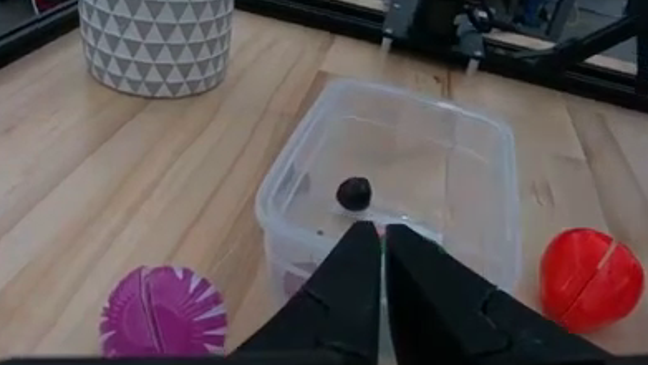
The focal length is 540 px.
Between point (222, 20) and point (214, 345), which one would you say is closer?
point (214, 345)

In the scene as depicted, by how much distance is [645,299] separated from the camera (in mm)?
372

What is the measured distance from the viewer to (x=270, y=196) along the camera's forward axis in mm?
257

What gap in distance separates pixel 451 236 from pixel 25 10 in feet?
9.519

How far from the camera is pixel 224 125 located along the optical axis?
1.499ft

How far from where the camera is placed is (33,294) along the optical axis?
290mm

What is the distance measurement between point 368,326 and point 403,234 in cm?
3.6

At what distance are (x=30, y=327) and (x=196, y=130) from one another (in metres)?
0.210

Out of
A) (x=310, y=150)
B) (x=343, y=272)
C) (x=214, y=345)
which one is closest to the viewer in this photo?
(x=343, y=272)

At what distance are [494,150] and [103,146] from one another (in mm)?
282

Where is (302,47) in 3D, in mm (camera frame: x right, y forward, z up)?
(-25, 626, 159)

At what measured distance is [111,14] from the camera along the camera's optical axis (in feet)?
1.399

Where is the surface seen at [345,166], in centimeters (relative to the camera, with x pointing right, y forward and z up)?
(1.7, 41.2, 1.2)

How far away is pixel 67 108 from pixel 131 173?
0.103 metres

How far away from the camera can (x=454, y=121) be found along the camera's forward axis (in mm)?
365

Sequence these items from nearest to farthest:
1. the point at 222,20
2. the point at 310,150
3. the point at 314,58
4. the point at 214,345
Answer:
1. the point at 214,345
2. the point at 310,150
3. the point at 222,20
4. the point at 314,58

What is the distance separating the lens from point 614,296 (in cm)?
31.4

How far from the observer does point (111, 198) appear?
14.16 inches

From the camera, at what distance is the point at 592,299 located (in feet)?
1.033

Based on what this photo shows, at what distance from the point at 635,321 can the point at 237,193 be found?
0.283m

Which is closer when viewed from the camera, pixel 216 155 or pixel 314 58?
pixel 216 155

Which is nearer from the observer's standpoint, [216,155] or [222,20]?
[216,155]

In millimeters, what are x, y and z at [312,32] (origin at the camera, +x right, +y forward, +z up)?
(-14, 667, 189)
